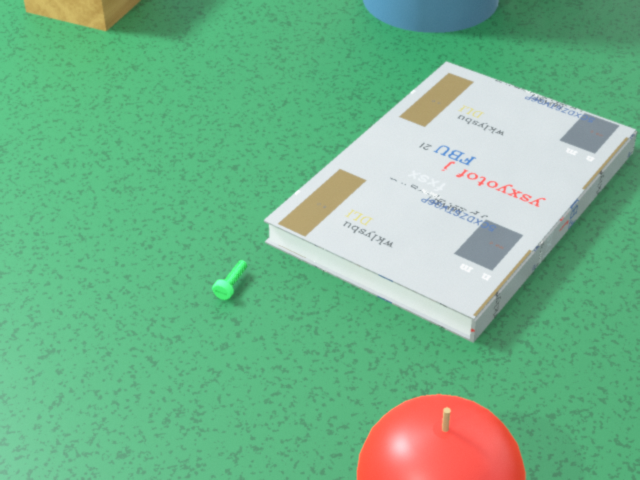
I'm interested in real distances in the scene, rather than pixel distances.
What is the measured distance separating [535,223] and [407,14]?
0.210m

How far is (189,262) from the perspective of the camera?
21.76 inches

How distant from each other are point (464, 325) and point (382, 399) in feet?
0.178

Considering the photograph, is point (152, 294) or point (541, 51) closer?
point (152, 294)

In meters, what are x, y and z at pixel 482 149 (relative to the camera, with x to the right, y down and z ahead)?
(0.085, -0.047, 0.594)

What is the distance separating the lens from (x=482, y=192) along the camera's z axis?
0.567 metres

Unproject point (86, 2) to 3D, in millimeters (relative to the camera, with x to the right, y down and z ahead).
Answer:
(-145, -147, 707)

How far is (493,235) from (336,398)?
0.384ft

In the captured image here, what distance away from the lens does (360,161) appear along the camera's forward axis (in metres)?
0.587

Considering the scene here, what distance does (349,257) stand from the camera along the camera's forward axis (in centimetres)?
53.2

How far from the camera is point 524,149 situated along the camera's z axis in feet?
1.947

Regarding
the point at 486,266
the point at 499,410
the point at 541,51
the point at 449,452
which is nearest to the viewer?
the point at 449,452

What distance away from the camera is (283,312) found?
52.6 cm

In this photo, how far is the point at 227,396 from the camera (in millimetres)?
489

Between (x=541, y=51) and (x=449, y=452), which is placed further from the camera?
(x=541, y=51)

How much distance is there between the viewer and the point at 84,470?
0.460 m

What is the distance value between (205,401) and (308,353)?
0.170ft

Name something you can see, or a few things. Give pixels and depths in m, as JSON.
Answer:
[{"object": "book", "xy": [453, 197], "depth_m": 0.564}]
